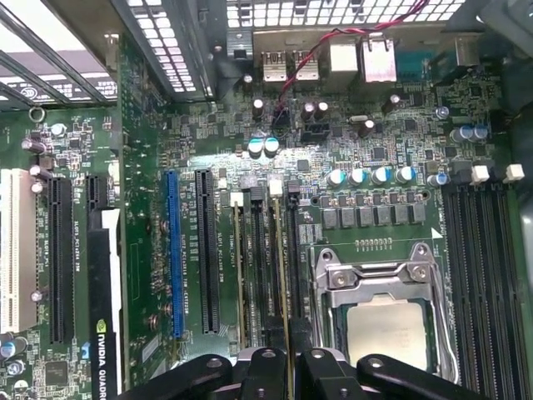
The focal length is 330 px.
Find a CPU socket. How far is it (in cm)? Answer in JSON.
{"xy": [387, 326], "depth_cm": 18.1}
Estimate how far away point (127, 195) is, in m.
0.12
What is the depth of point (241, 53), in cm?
17.4
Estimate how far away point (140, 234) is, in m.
0.13
